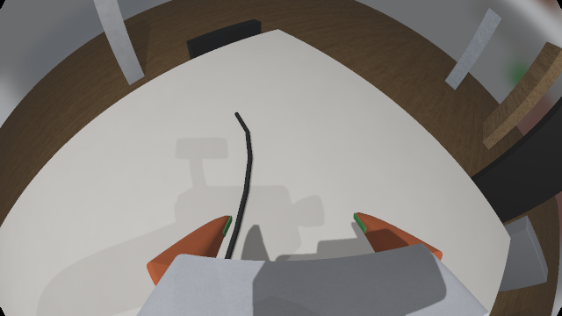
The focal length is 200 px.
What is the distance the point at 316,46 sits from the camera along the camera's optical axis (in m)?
1.653

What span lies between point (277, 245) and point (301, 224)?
0.120ft

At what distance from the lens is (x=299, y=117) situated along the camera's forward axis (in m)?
0.293

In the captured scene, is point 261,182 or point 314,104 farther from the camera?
point 314,104

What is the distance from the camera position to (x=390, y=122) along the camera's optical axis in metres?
0.309

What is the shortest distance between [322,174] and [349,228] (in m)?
0.076

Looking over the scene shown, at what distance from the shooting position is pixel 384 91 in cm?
139.8

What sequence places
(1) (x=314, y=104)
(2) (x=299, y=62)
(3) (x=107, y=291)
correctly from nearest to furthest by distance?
(3) (x=107, y=291), (1) (x=314, y=104), (2) (x=299, y=62)

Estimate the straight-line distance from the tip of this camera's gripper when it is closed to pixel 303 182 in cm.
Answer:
9.0

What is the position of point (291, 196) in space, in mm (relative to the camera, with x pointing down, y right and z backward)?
(45, 12, -229)

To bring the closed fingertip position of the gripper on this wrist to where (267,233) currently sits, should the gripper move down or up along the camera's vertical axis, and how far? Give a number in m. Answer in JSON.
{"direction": "down", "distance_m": 0.034}

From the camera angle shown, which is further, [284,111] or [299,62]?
[299,62]

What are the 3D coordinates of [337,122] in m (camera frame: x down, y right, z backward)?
(-0.055, 0.088, -0.295)

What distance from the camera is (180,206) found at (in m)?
0.210

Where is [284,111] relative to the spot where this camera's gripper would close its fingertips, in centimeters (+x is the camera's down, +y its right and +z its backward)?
(-11.9, -0.6, -14.3)

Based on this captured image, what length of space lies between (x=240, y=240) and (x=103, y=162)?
25.3 centimetres

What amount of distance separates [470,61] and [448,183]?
2481 millimetres

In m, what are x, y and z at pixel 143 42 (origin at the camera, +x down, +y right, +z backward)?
(-1.363, -1.622, -1.656)

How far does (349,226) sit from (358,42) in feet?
7.483

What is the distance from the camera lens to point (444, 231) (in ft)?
0.696

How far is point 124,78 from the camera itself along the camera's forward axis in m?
1.299

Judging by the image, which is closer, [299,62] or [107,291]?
[107,291]

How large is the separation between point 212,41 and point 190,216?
1.483 meters

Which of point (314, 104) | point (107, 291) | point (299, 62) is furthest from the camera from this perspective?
point (299, 62)

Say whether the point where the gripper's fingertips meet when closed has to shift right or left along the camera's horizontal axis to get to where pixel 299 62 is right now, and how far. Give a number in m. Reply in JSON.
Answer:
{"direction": "right", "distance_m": 0.028}

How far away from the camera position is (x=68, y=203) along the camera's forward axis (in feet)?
0.591

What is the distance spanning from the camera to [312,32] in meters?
1.830
